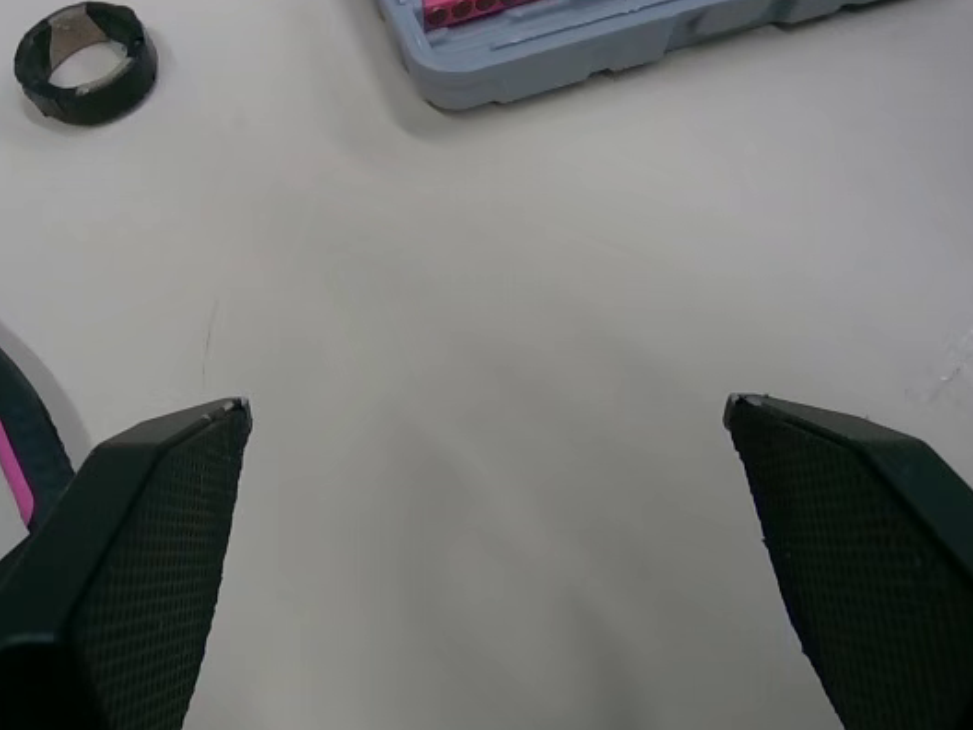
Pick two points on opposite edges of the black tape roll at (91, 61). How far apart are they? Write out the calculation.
Actual size ≈ 4.1 cm
Edge pixels: (25, 94), (146, 34)
Apparent size = √((146 − 25)² + (94 − 34)²) = 135 px
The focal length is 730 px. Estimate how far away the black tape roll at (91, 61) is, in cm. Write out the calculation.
Distance from the camera = focal length × actual size / apparent size = 730 × 4.1 / 135 = 22.2 cm
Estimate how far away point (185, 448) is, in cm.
7.9
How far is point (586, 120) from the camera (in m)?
0.205
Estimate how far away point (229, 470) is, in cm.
9.6
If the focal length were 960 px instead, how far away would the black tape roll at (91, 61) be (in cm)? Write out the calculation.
Distance from the camera = focal length × actual size / apparent size = 960 × 4.1 / 135 = 29.2 cm
